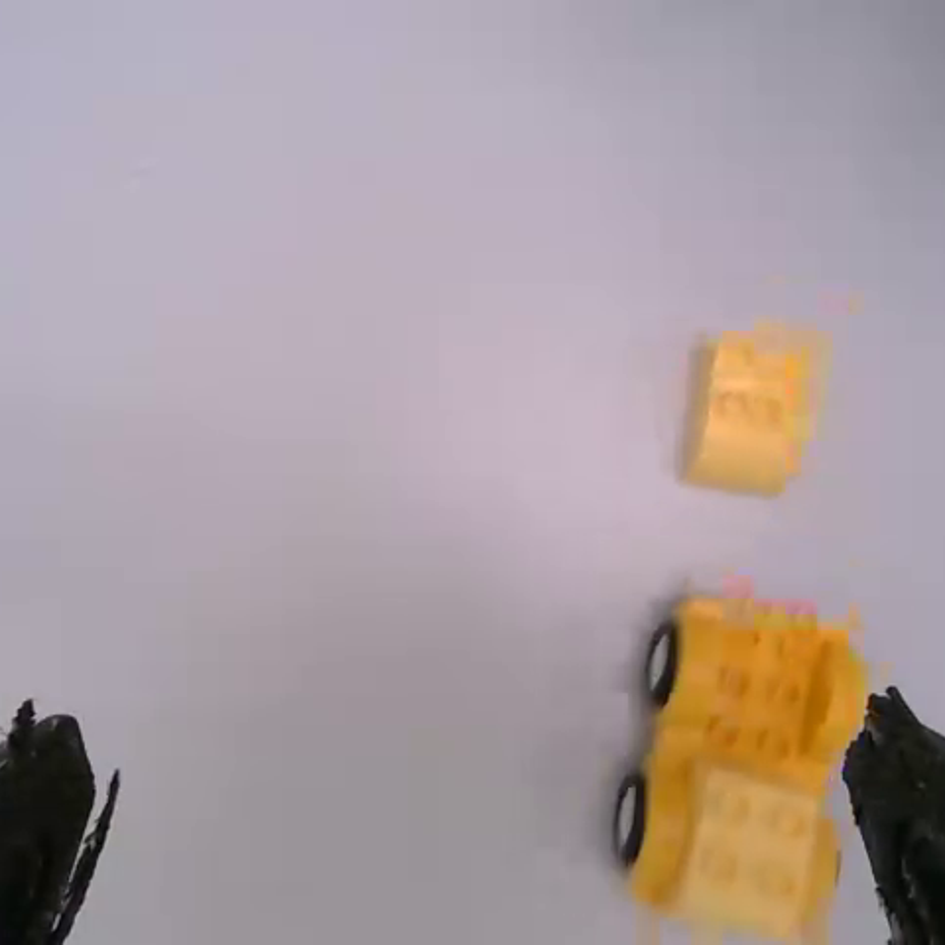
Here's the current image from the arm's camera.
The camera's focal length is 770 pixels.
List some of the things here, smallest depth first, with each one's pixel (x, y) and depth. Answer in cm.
yellow toy block: [749, 865], 20.8 cm
yellow toy truck: [721, 823], 20.8 cm
yellow toy block: [755, 400], 23.8 cm

